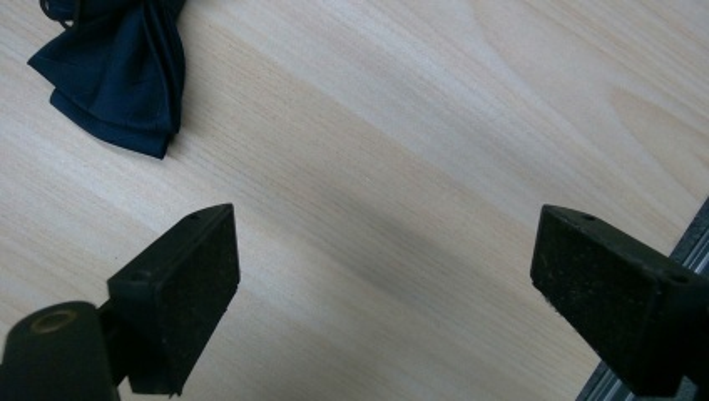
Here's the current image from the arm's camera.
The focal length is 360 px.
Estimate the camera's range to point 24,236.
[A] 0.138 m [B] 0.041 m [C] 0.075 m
[A] 0.138 m
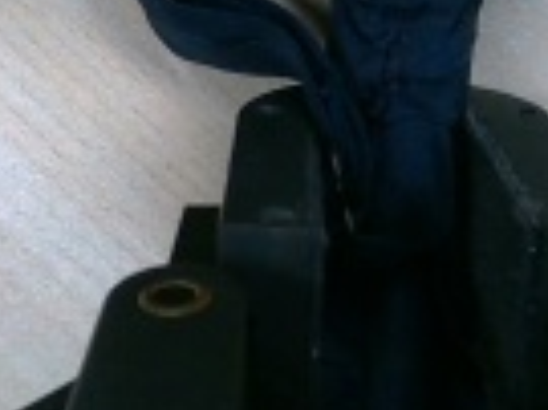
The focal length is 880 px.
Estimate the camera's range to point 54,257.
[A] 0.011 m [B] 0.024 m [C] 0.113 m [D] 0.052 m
[C] 0.113 m
